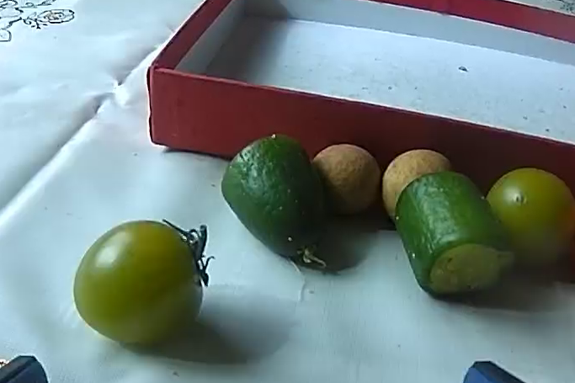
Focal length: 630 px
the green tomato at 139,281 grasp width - 3.3 centimetres.
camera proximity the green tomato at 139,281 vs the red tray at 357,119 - The green tomato.
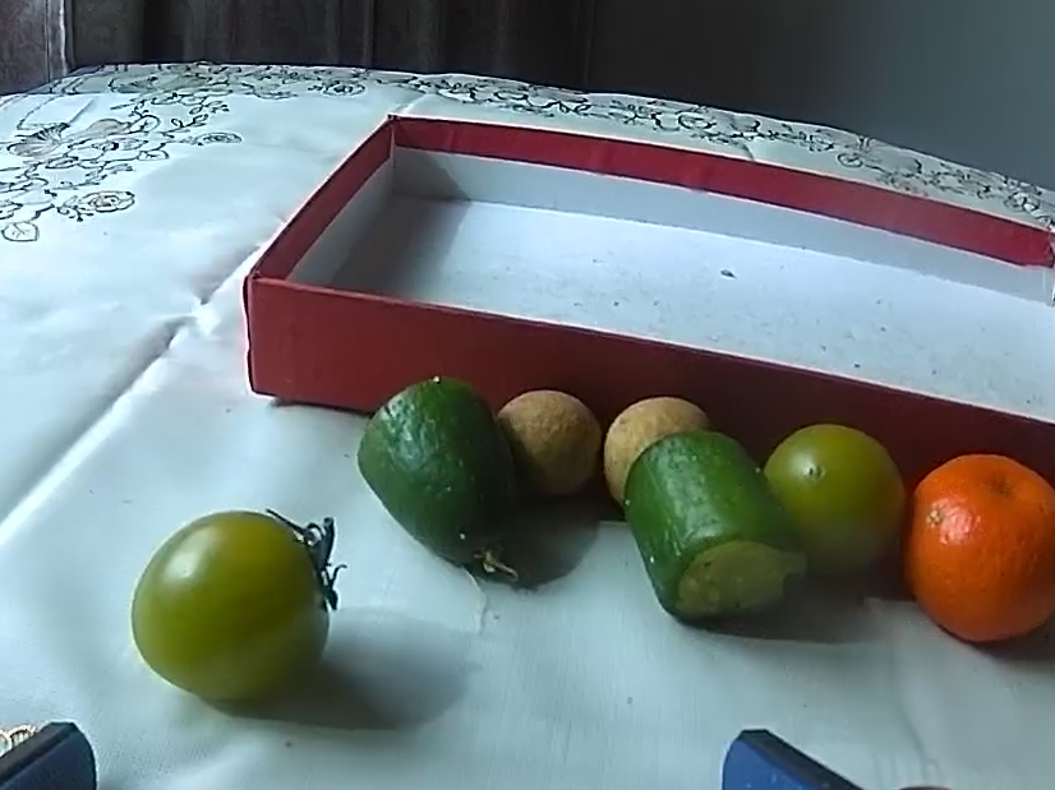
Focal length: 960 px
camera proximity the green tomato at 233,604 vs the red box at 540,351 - The green tomato.
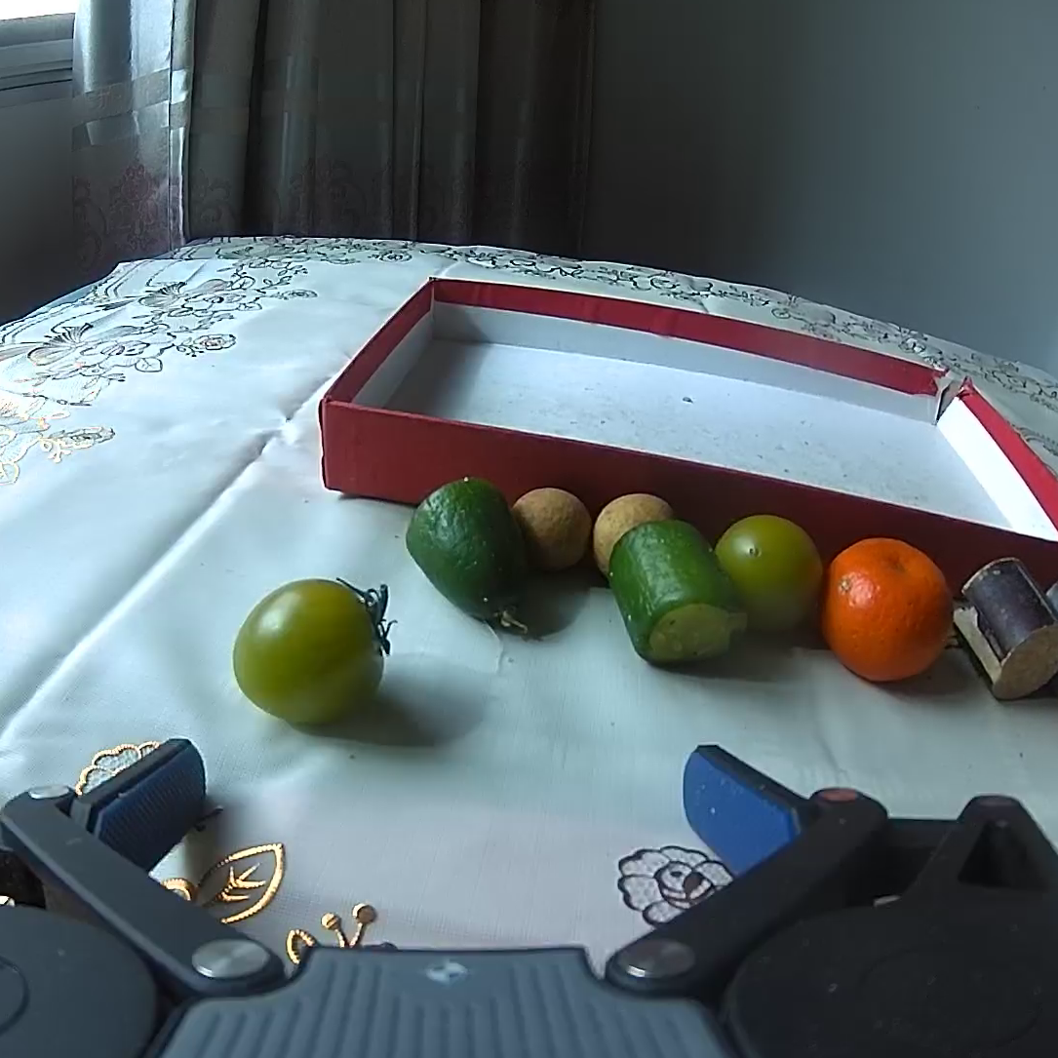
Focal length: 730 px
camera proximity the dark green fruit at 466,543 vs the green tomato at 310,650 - The green tomato.
